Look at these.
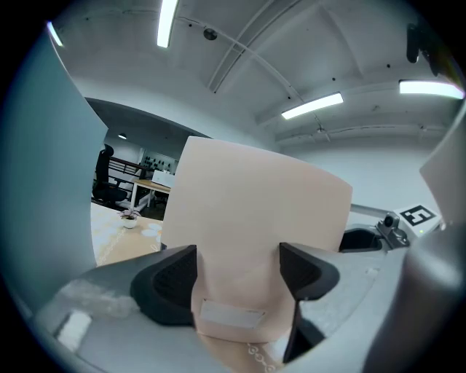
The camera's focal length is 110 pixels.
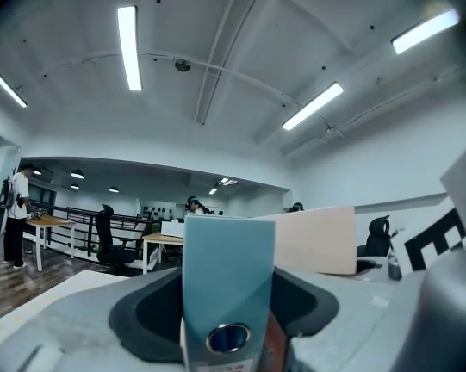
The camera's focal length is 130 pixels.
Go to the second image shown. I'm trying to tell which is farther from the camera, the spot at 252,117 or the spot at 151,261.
The spot at 252,117.
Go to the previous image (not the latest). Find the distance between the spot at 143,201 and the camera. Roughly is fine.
2.3 m.
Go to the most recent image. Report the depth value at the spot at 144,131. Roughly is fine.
2.4 m.
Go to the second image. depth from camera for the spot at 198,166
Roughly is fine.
2.7 m.
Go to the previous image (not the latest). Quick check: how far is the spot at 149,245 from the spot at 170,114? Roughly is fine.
2.6 m.
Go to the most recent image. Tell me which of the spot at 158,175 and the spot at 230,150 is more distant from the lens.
The spot at 158,175.
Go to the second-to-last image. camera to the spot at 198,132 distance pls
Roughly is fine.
2.3 m.
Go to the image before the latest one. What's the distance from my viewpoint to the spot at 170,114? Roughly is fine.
1.9 m.
